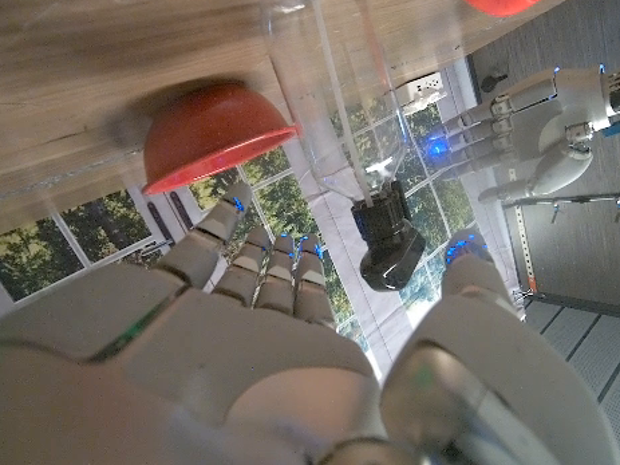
I want to know how far the surface at x=79, y=101 is from the surface at x=11, y=270. [inches] 20.0
What's the straight distance from the surface at x=470, y=196 over to the surface at x=72, y=150 in inches? 40.3
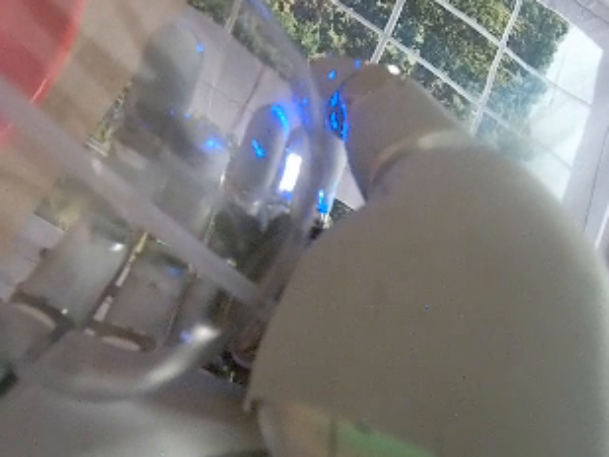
I want to know how far the surface at x=537, y=168 is from the surface at x=334, y=22. [inches] 16.1
What's the straight distance from the surface at x=576, y=22 over to the surface at x=475, y=69 in inches? 10.7
